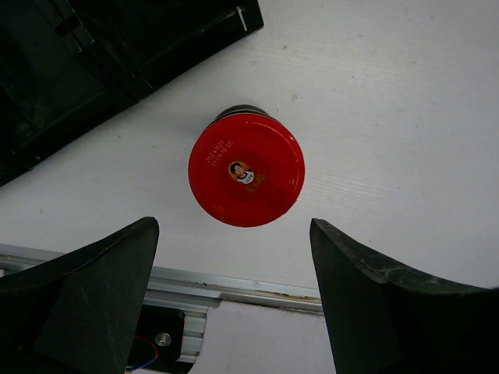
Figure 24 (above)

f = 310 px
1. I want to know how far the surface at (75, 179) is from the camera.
309 mm
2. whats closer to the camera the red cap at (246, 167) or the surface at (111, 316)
The surface at (111, 316)
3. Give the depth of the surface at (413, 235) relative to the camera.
333 mm
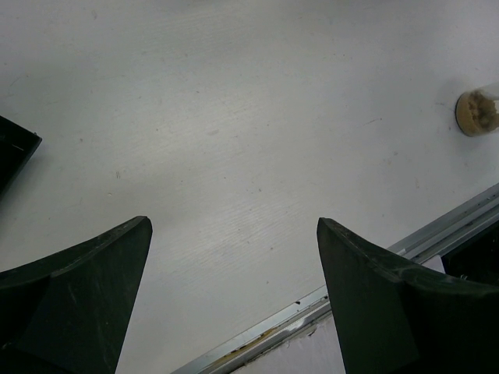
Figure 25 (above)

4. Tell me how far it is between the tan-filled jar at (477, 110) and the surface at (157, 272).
441 mm
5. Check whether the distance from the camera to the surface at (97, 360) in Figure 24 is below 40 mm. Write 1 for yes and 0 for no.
0
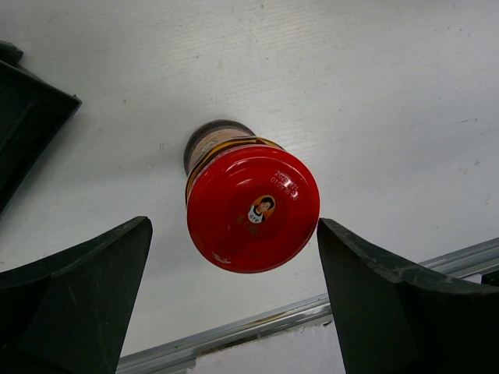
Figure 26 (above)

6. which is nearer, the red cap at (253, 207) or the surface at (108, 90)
The red cap at (253, 207)
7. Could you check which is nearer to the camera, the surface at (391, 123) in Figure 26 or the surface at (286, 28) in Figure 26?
The surface at (286, 28) in Figure 26
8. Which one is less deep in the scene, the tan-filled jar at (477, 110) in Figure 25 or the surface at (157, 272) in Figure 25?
The surface at (157, 272) in Figure 25
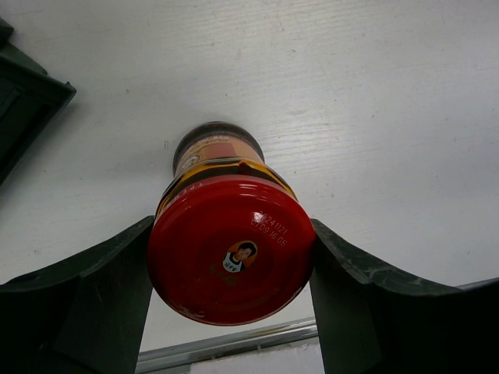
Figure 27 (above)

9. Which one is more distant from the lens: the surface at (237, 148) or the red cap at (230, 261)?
The surface at (237, 148)
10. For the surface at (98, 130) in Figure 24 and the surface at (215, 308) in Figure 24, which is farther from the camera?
The surface at (215, 308) in Figure 24
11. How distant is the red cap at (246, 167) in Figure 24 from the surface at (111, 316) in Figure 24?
98 mm
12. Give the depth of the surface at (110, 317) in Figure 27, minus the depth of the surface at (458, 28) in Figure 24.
-178 mm
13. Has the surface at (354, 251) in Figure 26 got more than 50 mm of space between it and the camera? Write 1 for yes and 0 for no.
1
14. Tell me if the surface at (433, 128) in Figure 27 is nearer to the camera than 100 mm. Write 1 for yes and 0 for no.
0
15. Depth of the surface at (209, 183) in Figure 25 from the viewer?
317 mm
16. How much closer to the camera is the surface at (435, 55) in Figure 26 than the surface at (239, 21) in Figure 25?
46 mm
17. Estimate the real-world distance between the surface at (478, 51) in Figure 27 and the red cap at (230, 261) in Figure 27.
256 mm
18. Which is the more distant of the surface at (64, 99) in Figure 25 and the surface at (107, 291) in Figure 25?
The surface at (64, 99) in Figure 25
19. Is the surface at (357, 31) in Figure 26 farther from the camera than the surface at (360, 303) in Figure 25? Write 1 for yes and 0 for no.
1
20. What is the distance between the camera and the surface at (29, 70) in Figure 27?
159 mm
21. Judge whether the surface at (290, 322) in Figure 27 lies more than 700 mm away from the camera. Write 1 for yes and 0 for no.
0
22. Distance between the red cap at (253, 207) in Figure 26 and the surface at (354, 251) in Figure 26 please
54 mm
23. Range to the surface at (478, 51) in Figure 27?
233 mm
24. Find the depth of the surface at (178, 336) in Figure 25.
308 mm
